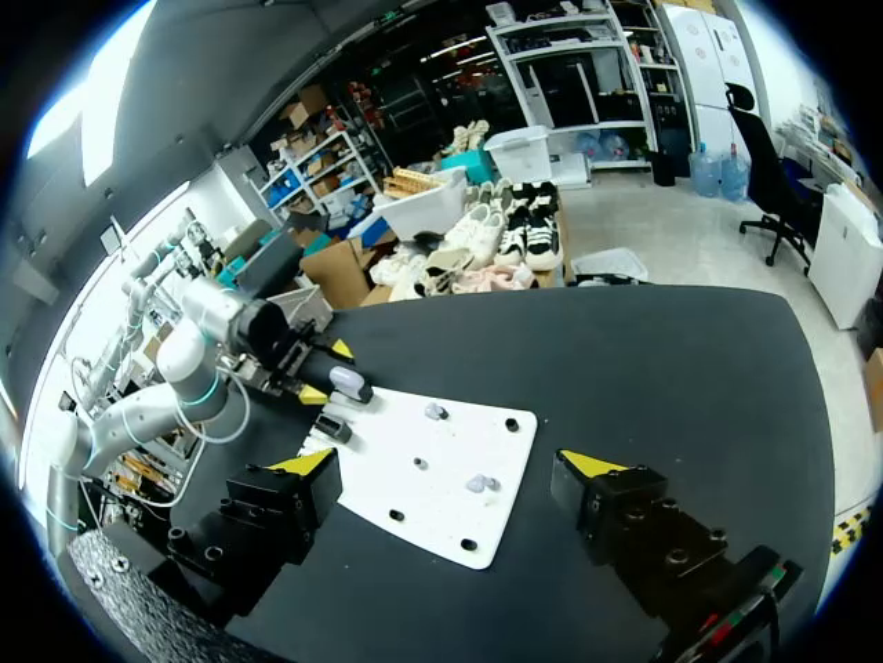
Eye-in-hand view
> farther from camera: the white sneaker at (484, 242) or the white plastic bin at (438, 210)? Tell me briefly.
Probably the white plastic bin.
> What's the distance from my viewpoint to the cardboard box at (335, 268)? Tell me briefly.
Close to 63.6 inches.
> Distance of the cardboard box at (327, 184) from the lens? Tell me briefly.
That's 129.8 inches.
